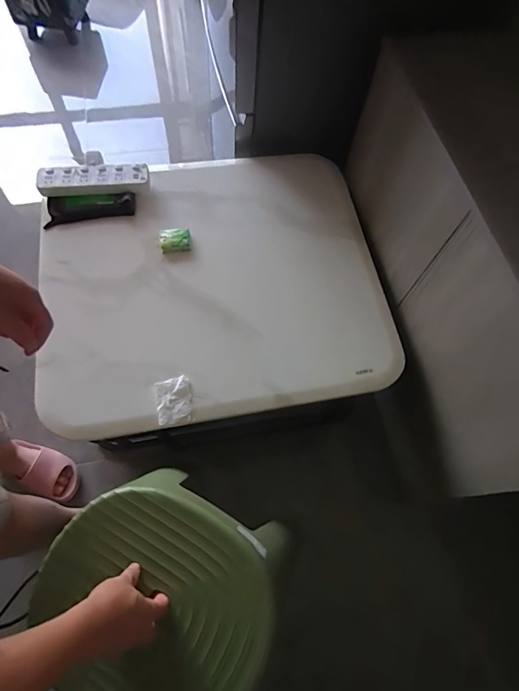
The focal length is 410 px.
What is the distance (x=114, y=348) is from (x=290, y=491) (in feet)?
3.25

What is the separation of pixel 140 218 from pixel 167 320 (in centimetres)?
29.2

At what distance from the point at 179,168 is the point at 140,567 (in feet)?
3.04

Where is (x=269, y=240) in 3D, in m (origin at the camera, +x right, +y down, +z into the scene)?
(0.024, -0.259, 1.005)

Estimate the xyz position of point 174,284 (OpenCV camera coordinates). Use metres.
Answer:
(-0.197, -0.140, 0.939)

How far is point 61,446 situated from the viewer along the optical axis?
113.5cm

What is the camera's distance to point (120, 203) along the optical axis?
39.87 inches

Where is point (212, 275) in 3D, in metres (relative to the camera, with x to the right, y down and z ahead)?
(-0.116, -0.173, 1.000)

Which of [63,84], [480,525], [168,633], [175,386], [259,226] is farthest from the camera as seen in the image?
[63,84]

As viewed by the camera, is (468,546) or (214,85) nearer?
(468,546)

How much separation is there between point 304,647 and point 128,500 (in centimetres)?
108.1

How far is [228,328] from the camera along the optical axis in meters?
0.90

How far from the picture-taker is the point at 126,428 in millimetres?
815

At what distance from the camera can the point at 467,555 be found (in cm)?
129.3

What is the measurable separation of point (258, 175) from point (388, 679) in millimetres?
1493

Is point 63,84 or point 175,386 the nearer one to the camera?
point 175,386

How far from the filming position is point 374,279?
3.175 ft

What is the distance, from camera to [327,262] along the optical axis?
3.254ft

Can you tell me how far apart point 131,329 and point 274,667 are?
1131 millimetres

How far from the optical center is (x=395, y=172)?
882 mm

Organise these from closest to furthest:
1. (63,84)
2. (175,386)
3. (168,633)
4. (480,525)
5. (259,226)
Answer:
(168,633)
(175,386)
(259,226)
(480,525)
(63,84)

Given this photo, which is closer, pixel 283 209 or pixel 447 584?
pixel 283 209

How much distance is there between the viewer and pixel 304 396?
33.27 inches
